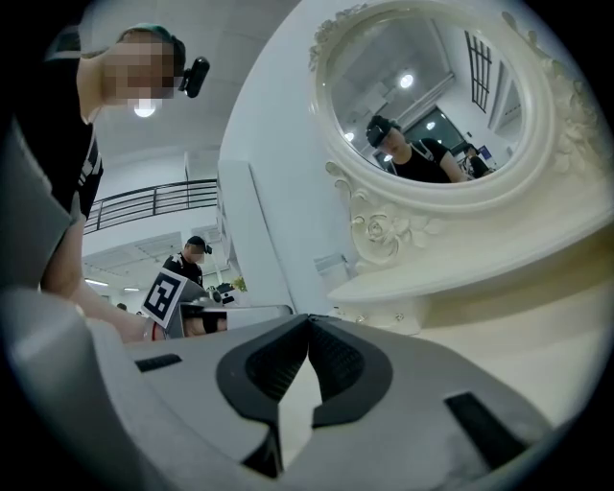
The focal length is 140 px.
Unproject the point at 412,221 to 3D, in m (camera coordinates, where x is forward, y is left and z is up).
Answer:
(0.257, -0.212, 0.043)

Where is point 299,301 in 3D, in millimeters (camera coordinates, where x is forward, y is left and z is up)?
(827, 48, -356)

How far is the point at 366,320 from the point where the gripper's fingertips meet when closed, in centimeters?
20.2

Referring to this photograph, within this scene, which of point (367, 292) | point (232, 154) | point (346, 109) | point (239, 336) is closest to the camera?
point (239, 336)

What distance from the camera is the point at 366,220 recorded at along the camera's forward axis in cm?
34.0

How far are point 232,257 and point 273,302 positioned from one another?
2.411 ft

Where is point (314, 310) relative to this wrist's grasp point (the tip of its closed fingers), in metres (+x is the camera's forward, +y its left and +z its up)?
(0.615, -0.040, -0.307)

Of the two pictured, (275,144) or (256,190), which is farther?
(256,190)

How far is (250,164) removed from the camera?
1073 mm

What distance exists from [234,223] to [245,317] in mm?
880

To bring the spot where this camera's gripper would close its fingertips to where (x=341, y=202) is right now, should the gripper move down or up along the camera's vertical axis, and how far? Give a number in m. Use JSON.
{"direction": "up", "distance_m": 0.183}

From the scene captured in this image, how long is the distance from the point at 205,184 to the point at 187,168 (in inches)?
43.19

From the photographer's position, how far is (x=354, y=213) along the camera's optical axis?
14.35 inches

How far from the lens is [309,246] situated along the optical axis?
64.7cm

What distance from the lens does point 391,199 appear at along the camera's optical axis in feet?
0.890

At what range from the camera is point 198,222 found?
2.667m

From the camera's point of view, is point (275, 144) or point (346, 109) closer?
point (346, 109)

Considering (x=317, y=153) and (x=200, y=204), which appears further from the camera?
(x=200, y=204)

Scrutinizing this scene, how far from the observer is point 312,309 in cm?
73.4

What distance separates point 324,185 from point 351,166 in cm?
18.8

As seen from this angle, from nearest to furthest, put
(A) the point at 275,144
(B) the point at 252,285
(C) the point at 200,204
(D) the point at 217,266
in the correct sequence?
1. (A) the point at 275,144
2. (B) the point at 252,285
3. (C) the point at 200,204
4. (D) the point at 217,266

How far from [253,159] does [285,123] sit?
511 mm

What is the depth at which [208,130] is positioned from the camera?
313.0 cm

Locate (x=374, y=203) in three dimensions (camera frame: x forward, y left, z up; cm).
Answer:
(31.5, -15.6, 9.0)

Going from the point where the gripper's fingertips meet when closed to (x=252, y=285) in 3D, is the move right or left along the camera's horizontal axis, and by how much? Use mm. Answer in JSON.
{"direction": "left", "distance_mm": 326}

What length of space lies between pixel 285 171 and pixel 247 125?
2.990 ft

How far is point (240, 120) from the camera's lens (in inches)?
47.43
